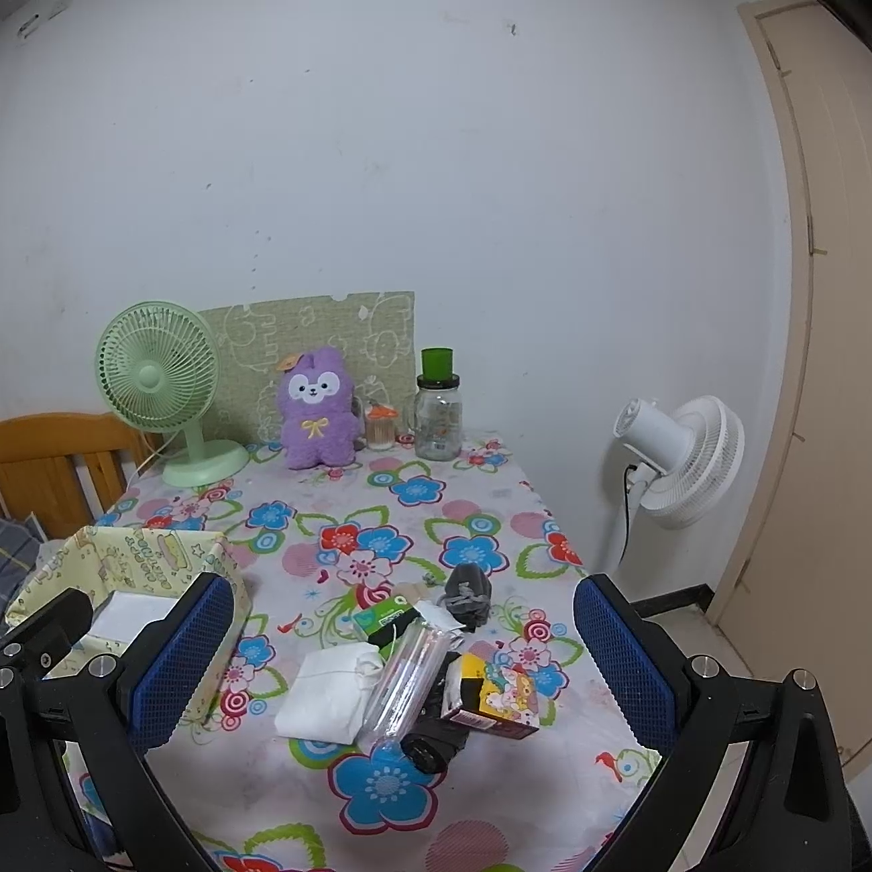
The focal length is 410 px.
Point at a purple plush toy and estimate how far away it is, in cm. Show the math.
Position in the image: (317, 411)
Endpoints: (279, 411), (351, 405)
Size in the image = √((351 - 279)² + (411 - 405)²) = 72 px
Actual size ≈ 13.1 cm
Depth = focal length × actual size / size in the image = 410 × 13.1 / 72 = 74.6 cm
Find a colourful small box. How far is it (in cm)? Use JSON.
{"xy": [504, 695], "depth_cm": 26.0}
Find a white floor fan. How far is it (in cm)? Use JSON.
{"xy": [685, 457], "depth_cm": 67.5}
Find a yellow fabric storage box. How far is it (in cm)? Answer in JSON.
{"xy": [151, 547], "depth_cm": 36.4}
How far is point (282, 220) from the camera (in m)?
0.657
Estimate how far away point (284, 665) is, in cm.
33.3
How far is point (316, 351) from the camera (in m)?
0.752
